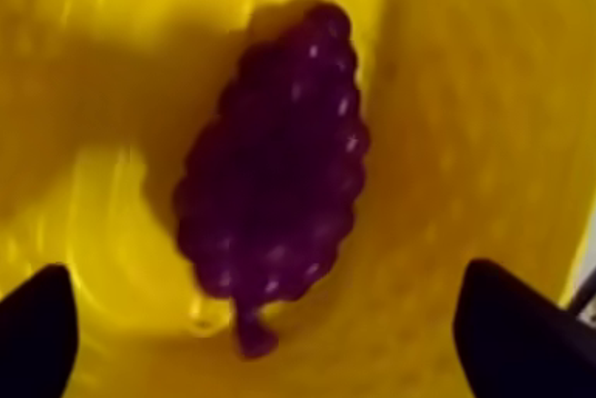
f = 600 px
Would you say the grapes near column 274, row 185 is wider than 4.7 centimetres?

Yes.

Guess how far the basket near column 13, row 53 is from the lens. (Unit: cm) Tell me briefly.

Somewhere near 18.5 centimetres.

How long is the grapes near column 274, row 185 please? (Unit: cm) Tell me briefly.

Best guess, 12.2 centimetres.

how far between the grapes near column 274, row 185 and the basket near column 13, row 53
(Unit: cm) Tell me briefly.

Roughly 11.0 centimetres in a straight line.

